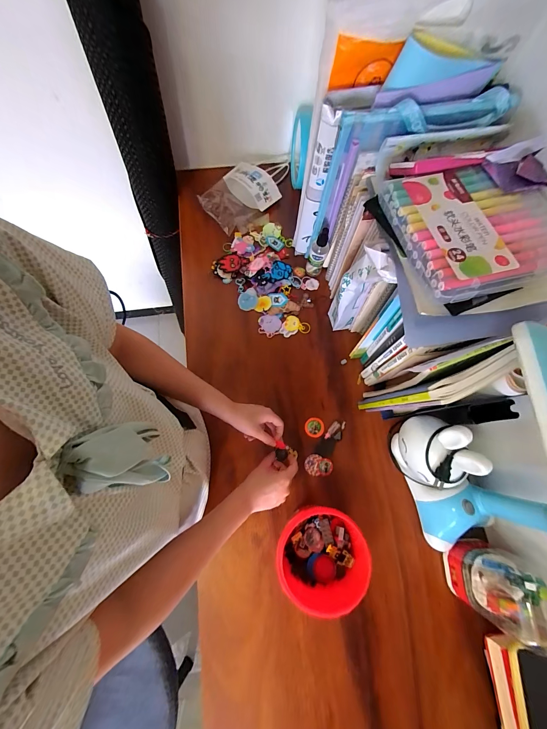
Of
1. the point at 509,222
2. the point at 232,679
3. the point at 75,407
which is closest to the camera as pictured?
the point at 75,407

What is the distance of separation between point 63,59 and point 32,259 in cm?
84.9

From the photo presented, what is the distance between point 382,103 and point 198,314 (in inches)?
22.02

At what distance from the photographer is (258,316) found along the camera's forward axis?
656mm

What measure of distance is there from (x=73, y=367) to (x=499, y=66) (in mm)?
621

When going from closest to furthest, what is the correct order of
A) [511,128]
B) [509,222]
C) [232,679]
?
[509,222] < [511,128] < [232,679]

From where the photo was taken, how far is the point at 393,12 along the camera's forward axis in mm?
320

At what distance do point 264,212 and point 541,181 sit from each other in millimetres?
534

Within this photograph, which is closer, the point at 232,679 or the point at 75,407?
the point at 75,407

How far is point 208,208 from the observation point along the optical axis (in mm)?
691

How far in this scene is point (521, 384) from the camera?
15.94 inches

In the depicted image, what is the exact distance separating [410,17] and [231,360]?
570mm

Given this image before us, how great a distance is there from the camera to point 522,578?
424mm

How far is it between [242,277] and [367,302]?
0.303m

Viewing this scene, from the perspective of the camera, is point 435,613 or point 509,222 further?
point 435,613

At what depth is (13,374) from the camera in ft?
0.652

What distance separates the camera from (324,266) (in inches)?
26.61

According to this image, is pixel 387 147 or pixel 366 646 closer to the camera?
pixel 387 147

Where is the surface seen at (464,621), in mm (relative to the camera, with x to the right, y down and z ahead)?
(339, 455, 502)

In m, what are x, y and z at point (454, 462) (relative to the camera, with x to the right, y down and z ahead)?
(0.279, 0.151, 0.439)

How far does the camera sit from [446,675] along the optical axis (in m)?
0.482

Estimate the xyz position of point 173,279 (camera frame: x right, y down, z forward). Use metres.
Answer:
(-0.355, -0.301, 1.003)

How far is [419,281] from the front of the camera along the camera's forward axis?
349 millimetres
